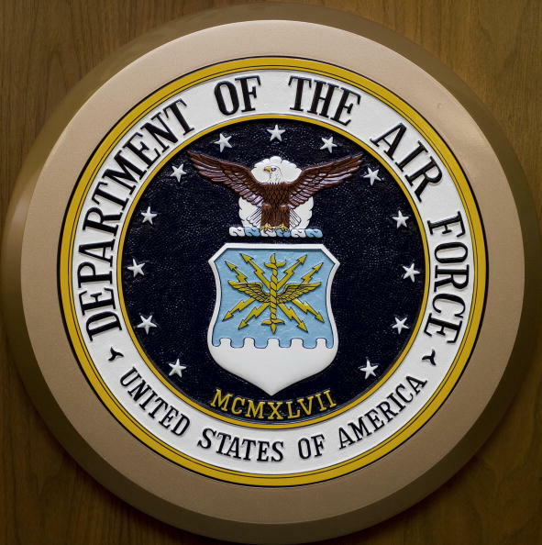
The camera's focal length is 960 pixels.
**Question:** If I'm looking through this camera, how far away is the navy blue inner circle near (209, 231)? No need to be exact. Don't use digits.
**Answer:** One hundred twelve centimetres.

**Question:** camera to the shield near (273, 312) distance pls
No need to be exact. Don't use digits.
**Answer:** One hundred twelve centimetres.

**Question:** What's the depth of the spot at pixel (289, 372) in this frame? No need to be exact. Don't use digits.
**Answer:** One hundred twelve centimetres.

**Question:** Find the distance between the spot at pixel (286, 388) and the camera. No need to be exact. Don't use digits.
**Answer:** One hundred twelve centimetres.

